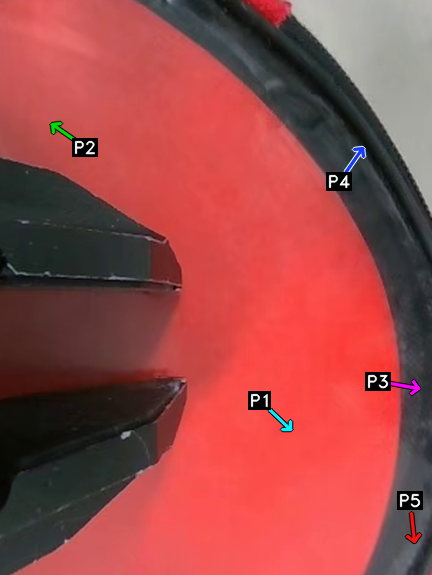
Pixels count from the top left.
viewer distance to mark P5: 13.1 cm
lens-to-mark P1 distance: 11.9 cm
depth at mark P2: 9.1 cm
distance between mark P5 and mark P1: 4.4 cm
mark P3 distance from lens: 12.5 cm
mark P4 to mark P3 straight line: 5.6 cm
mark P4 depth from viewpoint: 10.7 cm
